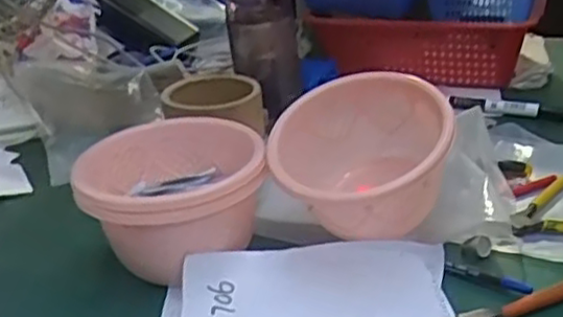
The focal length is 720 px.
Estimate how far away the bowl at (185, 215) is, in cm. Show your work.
Endpoints: (70, 179), (264, 179)
True span ≈ 16.4 cm
Span in the image = 264 − 70 = 194 px
Depth = focal length × true span ÷ span in the image = 720 × 16.4 ÷ 194 = 60.9 cm
